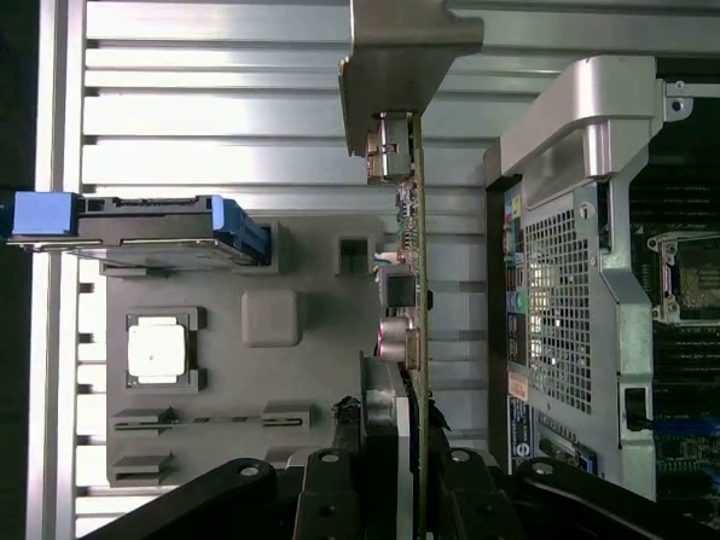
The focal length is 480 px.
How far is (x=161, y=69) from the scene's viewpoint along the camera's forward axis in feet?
1.302

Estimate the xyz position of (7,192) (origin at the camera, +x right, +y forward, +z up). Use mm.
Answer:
(-955, 1292, 210)

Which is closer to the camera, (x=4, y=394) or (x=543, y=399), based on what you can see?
(x=543, y=399)

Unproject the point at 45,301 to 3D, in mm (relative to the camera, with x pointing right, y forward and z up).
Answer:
(-250, 377, -25)

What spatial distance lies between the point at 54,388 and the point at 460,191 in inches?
14.24

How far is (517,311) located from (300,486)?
0.275 metres

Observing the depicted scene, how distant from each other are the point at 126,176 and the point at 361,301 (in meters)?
0.216

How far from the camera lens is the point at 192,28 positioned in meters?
0.397

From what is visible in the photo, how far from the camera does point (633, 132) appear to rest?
227 mm

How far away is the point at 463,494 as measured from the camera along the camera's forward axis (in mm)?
90

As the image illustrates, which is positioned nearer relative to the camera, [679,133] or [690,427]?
[679,133]

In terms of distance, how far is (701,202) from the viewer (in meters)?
0.374

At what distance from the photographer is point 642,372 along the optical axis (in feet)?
0.710

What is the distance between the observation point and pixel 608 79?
22.6cm

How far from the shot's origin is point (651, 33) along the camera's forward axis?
1.317 ft

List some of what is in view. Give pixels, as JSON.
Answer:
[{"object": "gpu", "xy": [411, 272]}]

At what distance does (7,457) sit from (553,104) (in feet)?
5.227

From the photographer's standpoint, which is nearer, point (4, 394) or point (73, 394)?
point (73, 394)
